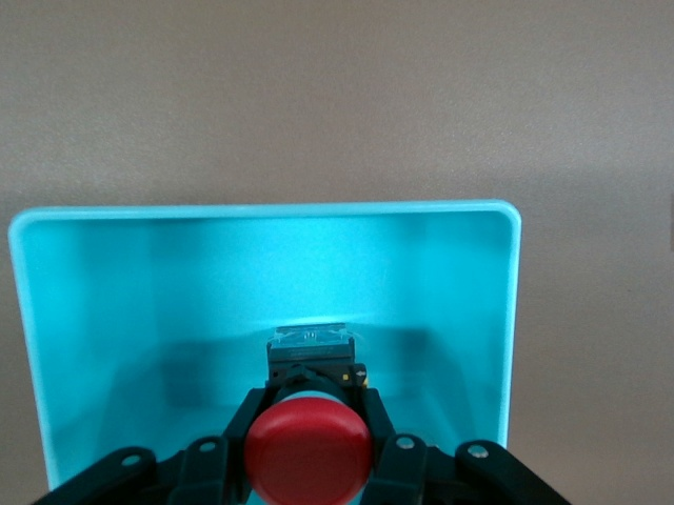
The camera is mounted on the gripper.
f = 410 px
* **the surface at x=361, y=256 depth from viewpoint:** 0.191 m
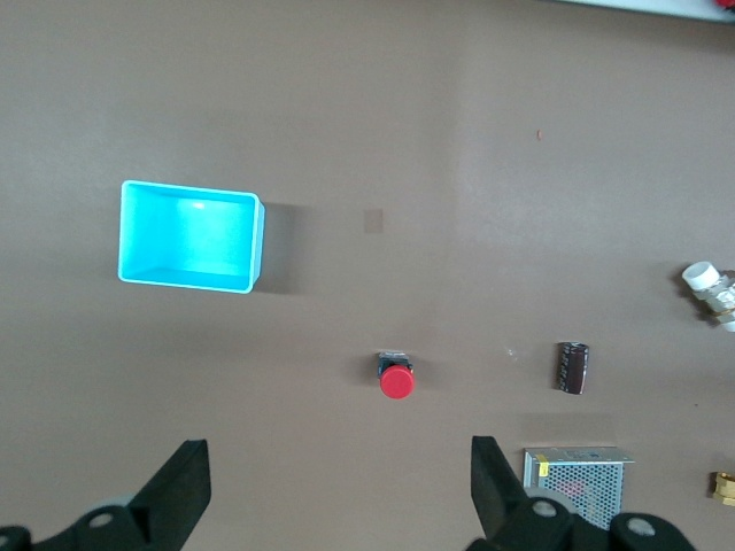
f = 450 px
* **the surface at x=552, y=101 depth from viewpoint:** 0.544 m
